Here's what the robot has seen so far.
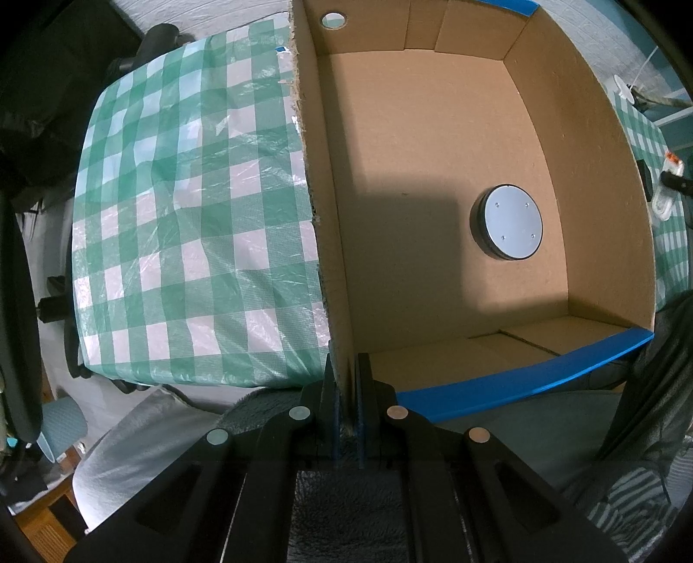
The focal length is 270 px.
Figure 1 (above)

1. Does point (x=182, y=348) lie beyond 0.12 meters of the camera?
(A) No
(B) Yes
(B) Yes
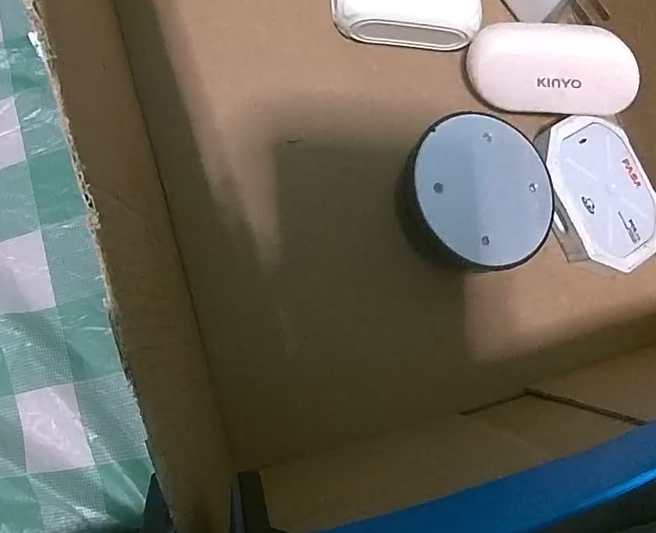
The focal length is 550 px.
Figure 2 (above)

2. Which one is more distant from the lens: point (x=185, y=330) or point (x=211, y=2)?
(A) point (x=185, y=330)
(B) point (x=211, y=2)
(B) point (x=211, y=2)
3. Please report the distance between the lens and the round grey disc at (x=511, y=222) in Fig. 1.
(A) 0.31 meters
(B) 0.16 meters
(B) 0.16 meters
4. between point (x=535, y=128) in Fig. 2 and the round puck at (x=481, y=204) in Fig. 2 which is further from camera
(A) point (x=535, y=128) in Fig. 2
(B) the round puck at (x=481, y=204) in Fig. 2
(A) point (x=535, y=128) in Fig. 2
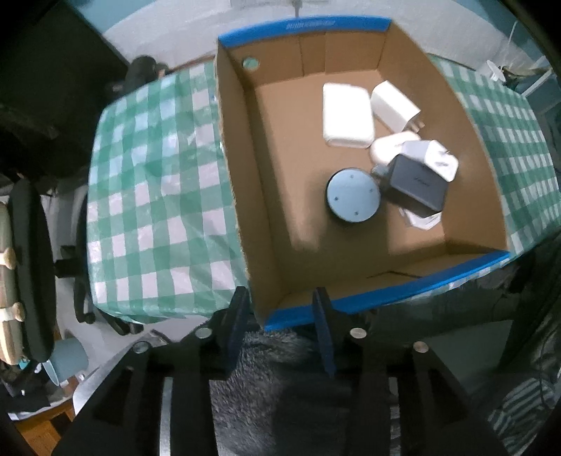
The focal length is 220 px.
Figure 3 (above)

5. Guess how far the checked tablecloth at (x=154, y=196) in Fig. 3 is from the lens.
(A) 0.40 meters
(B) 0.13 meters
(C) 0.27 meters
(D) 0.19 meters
(C) 0.27 meters
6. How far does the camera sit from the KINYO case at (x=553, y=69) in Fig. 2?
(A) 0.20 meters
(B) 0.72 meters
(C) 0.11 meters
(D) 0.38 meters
(A) 0.20 meters
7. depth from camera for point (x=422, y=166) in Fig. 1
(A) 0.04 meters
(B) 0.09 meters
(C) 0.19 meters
(C) 0.19 meters
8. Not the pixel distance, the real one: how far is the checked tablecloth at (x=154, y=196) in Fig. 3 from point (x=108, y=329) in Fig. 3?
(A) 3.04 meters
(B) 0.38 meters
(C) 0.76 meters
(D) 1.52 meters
(C) 0.76 meters
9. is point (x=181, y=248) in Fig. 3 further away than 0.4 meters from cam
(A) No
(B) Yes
(A) No
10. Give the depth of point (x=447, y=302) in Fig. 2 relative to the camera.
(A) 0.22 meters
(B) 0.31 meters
(A) 0.22 meters
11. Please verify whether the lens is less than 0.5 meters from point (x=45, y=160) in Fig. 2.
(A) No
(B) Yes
(B) Yes
